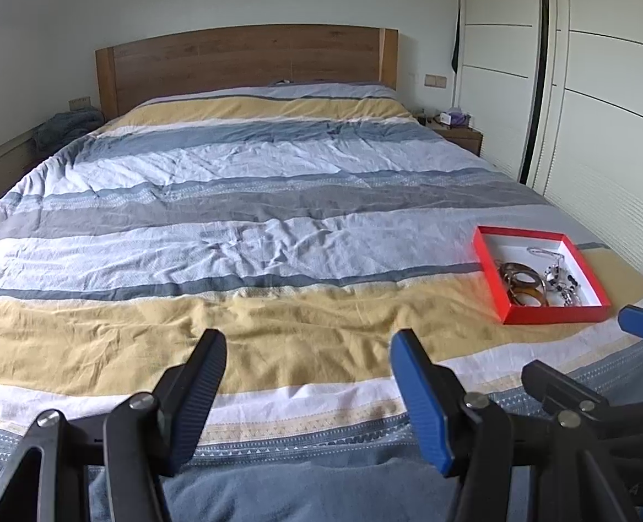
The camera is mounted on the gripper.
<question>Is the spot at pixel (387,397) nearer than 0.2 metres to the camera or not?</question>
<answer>no</answer>
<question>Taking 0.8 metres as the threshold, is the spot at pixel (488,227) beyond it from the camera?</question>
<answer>no</answer>
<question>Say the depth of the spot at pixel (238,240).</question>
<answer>approximately 0.574 metres</answer>
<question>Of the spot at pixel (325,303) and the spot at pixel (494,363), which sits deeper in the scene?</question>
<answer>the spot at pixel (325,303)</answer>
